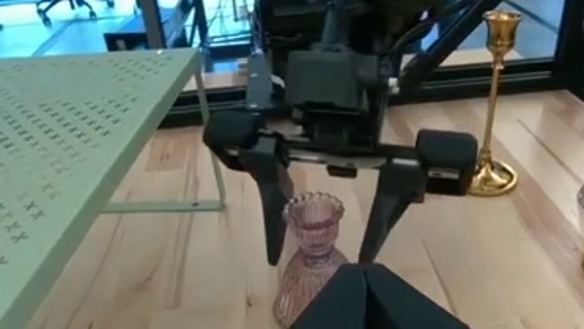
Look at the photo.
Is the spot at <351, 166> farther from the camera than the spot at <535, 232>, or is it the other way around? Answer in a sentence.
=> Of the spot at <351, 166> and the spot at <535, 232>, the camera is farther from the spot at <535, 232>.
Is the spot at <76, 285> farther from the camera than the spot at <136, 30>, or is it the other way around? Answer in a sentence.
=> Of the spot at <76, 285> and the spot at <136, 30>, the camera is farther from the spot at <136, 30>.
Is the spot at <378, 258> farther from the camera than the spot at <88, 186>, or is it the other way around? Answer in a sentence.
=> Of the spot at <378, 258> and the spot at <88, 186>, the camera is farther from the spot at <378, 258>.
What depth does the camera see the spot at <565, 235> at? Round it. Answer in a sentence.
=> From the viewpoint of this photo, the spot at <565, 235> is 42 centimetres away.
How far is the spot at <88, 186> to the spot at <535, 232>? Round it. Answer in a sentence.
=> The distance of the spot at <88, 186> from the spot at <535, 232> is about 36 centimetres.
